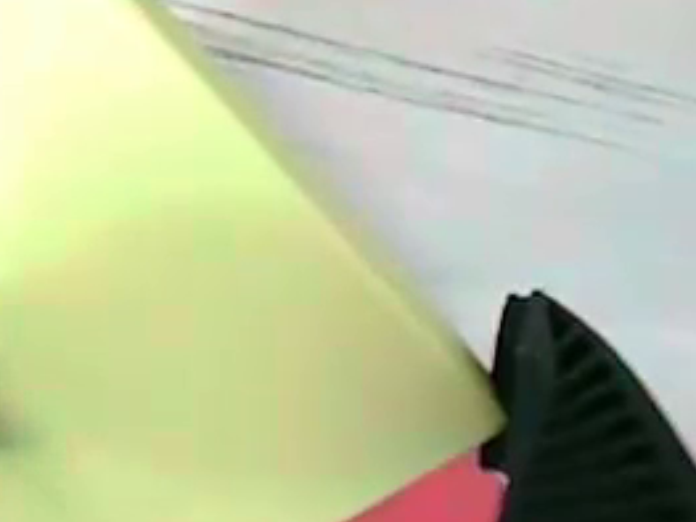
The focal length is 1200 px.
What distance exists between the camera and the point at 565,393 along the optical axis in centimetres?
11.2

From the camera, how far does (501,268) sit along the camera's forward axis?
0.491 feet

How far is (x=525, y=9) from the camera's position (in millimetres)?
135

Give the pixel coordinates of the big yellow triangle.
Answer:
(152, 340)

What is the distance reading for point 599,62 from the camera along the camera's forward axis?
0.14 meters

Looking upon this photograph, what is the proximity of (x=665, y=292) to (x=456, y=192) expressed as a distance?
0.03 meters

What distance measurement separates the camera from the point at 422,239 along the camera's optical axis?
0.15 metres

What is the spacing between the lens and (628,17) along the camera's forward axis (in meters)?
0.14

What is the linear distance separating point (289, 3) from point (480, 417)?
0.05 m

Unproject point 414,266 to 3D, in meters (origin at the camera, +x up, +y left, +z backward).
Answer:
(-0.001, -0.008, -0.148)

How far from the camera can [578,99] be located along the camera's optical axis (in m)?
0.14

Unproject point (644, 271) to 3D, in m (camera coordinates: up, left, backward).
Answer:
(-0.001, -0.034, -0.152)

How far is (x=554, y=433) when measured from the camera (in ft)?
0.35
